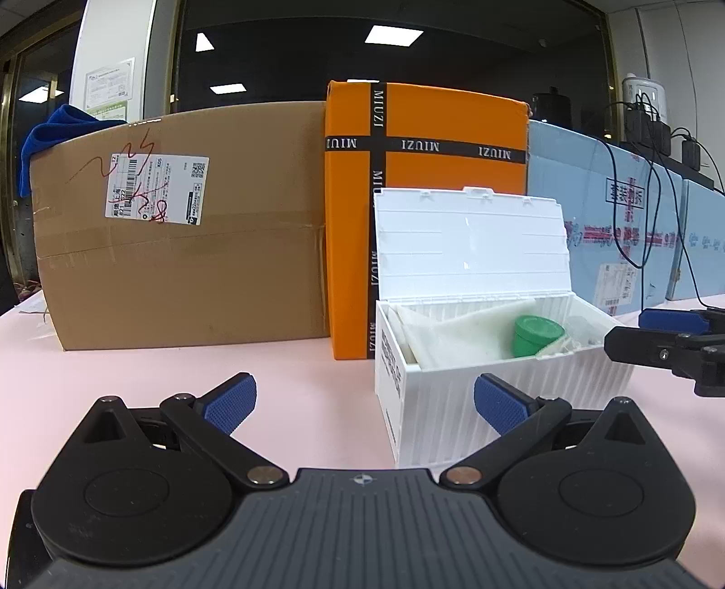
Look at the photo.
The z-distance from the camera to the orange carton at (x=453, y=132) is 29.0 centimeters.
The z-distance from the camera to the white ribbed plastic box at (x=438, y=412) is 20.3 centimeters.
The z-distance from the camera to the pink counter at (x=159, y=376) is 33.0 centimeters.
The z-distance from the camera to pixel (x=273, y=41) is 279.8 centimeters.
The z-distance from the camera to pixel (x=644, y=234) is 43.9 centimeters.
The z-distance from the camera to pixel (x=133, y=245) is 32.9 centimeters.
